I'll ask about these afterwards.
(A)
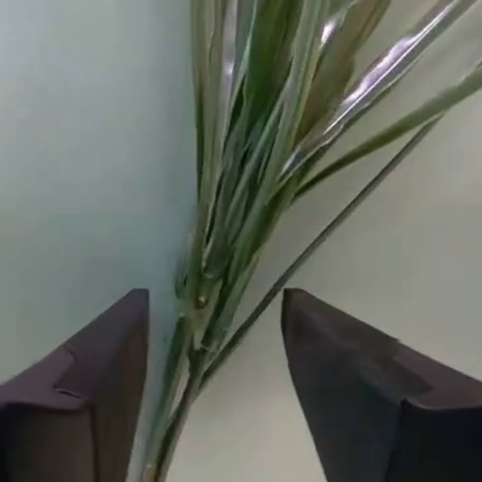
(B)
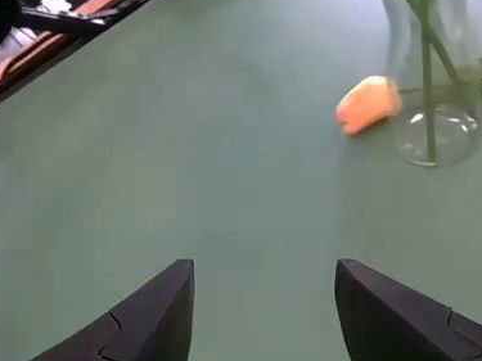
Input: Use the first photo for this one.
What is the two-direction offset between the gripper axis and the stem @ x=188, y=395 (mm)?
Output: left by 10 and down by 24
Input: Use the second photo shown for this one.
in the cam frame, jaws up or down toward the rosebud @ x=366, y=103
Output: up
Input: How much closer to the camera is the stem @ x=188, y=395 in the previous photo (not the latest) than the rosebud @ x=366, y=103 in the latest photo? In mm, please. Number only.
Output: 181
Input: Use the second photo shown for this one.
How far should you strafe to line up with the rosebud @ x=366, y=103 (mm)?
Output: right by 81
